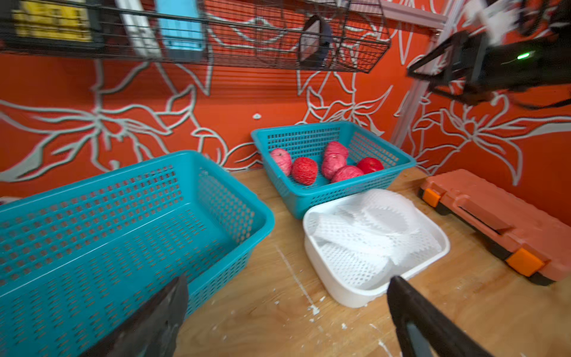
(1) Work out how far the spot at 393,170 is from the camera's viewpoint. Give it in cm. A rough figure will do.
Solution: I'd say 44 cm.
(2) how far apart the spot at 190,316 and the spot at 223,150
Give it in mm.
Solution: Around 358 mm, point to point.
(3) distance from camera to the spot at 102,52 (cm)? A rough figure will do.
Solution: Somewhere near 23 cm.
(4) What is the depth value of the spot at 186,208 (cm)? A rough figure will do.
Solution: About 42 cm.
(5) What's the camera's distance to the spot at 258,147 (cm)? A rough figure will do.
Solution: It's about 46 cm away.
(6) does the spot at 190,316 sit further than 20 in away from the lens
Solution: No.
